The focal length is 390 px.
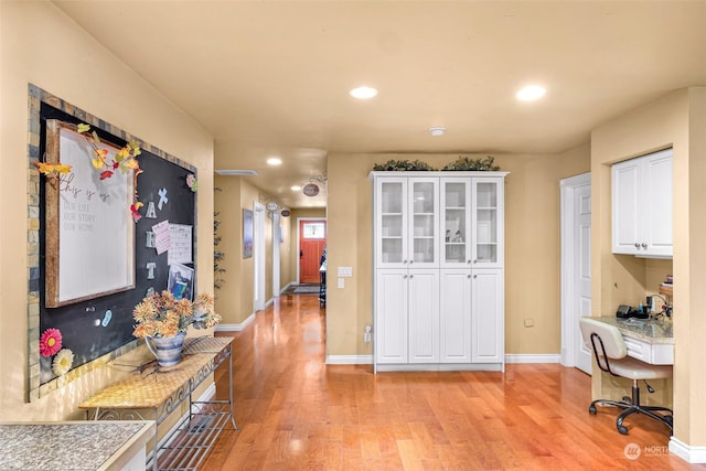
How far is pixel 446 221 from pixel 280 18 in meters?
3.04

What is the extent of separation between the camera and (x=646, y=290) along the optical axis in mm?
3346

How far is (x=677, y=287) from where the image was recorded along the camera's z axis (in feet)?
8.61

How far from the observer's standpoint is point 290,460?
2.55 metres

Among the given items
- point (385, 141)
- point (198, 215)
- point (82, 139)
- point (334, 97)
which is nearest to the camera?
point (82, 139)

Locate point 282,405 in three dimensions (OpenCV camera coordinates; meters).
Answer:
(-0.62, 1.51, 3.43)

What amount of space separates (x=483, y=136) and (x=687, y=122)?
158 centimetres

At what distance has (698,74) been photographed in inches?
93.4

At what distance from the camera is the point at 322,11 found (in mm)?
1711

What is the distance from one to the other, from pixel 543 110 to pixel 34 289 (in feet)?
11.1

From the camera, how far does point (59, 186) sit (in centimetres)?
163

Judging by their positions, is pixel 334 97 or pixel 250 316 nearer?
pixel 334 97

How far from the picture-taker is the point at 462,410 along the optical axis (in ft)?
10.9

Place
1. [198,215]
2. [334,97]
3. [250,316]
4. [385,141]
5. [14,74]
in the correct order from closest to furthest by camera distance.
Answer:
[14,74] < [334,97] < [198,215] < [385,141] < [250,316]

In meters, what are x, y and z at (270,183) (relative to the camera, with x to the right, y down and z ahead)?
(-1.46, -0.92, 6.82)

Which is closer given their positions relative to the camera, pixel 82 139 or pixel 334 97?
pixel 82 139

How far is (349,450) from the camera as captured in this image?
105 inches

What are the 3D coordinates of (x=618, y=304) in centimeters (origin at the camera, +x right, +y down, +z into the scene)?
(230, 60, 334)

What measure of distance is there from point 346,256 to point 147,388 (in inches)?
113

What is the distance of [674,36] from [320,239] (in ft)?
34.8

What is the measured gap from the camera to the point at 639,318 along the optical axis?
124 inches

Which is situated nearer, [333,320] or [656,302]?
[656,302]

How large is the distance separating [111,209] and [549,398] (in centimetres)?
386
